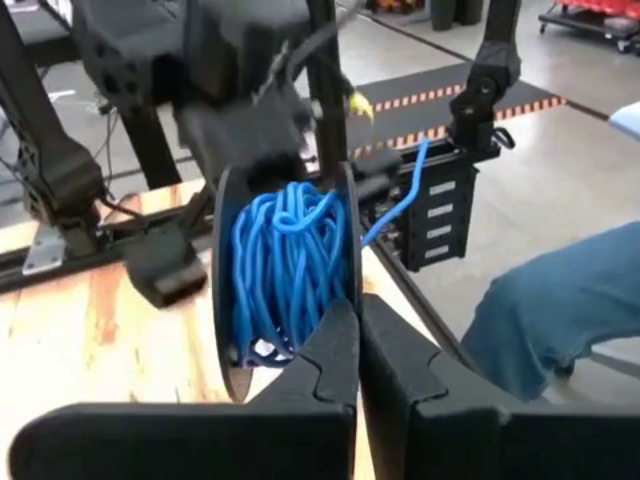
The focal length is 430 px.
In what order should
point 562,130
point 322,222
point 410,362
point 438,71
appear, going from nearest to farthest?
point 410,362 < point 322,222 < point 562,130 < point 438,71

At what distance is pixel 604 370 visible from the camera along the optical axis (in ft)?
3.62

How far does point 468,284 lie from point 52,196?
52.90 inches

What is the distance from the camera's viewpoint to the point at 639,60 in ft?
9.45

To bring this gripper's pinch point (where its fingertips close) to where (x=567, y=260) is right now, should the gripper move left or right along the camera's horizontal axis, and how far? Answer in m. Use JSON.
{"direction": "right", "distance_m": 0.338}

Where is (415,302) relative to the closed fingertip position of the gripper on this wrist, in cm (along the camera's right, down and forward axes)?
(9.7, 4.9, 37.4)

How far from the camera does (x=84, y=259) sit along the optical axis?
58.6cm

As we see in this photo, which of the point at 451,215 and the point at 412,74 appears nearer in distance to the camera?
the point at 451,215

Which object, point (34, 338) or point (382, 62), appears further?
point (382, 62)

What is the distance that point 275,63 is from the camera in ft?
0.82

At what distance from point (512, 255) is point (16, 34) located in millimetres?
1597

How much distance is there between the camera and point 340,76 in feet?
1.82

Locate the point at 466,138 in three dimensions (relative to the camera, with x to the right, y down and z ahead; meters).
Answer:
(0.234, -0.164, 0.695)

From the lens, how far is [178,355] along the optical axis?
1.527 ft

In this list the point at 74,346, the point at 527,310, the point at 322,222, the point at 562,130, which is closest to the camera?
the point at 322,222

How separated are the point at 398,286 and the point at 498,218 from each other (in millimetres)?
1456

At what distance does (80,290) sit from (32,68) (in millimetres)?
272

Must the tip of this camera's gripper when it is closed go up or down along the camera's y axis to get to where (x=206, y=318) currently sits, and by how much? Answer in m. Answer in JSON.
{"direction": "down", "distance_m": 0.071}

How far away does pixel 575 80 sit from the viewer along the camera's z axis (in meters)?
2.75

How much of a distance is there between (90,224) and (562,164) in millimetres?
2107

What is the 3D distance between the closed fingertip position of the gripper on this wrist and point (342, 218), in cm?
2.7

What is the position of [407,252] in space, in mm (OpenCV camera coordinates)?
(152, 22, 755)

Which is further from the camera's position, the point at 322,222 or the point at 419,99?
the point at 419,99

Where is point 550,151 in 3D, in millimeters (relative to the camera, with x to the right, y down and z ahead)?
(1154, -445, 2166)

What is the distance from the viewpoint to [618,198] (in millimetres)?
1817

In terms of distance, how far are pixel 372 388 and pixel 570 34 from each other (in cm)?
430.6

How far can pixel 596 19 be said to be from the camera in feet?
10.43
